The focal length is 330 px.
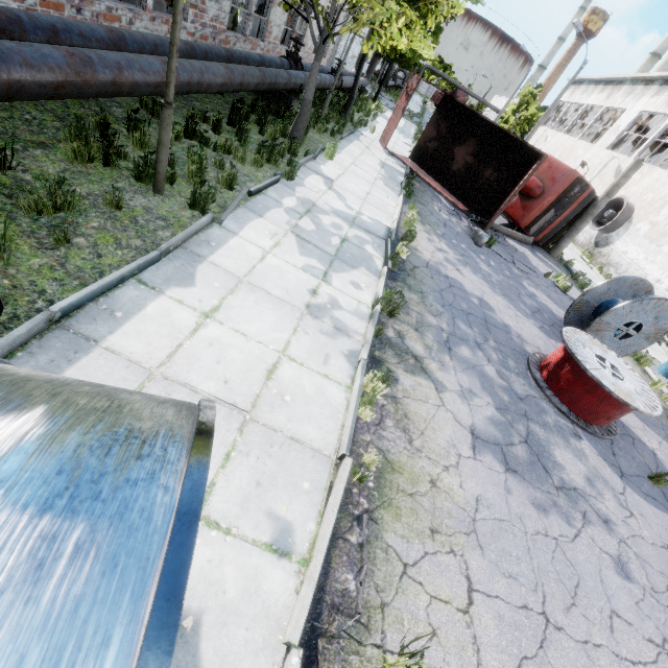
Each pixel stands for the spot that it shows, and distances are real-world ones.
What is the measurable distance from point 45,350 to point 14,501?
2932mm

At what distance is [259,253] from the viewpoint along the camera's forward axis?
216 inches

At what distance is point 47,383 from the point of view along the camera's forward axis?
1135 millimetres

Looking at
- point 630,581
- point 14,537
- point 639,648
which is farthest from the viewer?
point 630,581

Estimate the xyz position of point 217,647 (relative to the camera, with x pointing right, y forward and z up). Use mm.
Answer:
(-754, 2164, -2032)

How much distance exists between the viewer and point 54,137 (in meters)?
5.22

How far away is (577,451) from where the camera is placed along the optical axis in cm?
555

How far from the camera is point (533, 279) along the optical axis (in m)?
11.9

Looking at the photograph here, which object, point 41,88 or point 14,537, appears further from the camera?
point 41,88

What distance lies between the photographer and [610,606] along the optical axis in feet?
12.2

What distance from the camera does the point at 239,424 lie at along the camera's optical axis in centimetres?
329

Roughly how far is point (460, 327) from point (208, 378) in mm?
5168

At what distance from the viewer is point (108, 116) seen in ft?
19.3

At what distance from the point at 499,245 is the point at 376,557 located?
42.7 feet

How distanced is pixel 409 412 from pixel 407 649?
92.8 inches

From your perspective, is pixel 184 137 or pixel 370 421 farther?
pixel 184 137

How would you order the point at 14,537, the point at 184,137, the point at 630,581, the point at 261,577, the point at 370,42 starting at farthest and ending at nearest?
the point at 370,42 → the point at 184,137 → the point at 630,581 → the point at 261,577 → the point at 14,537

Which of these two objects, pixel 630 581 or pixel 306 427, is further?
pixel 630 581

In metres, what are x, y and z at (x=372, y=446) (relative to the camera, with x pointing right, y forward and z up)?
(0.43, 3.80, -1.28)

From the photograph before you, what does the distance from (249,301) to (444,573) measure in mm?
3768

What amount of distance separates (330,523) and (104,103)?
28.5 feet

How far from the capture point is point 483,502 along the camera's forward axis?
3945 mm

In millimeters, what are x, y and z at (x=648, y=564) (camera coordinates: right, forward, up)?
(4188, 4445, -3063)
